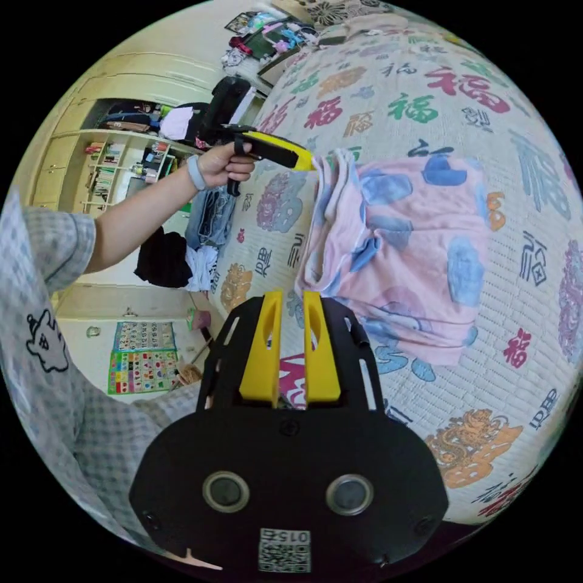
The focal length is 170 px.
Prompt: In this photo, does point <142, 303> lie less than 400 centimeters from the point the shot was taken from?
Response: yes

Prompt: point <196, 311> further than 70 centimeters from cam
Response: yes

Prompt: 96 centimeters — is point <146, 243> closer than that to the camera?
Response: yes

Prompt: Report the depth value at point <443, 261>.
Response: roughly 15.1 centimeters

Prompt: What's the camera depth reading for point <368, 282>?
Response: roughly 21.8 centimeters

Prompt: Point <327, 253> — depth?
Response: roughly 21.9 centimeters

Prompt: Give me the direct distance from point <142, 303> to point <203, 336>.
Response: roughly 97.8 centimeters

